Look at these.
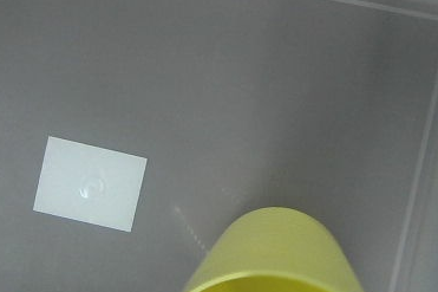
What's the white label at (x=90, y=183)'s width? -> 45 millimetres
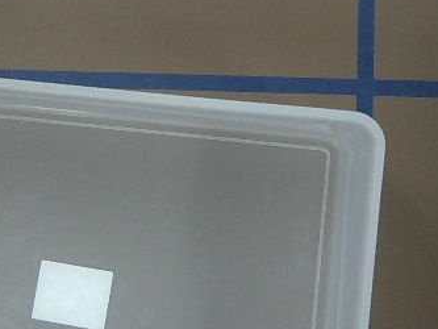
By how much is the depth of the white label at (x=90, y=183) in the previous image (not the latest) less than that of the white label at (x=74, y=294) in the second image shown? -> 122 millimetres
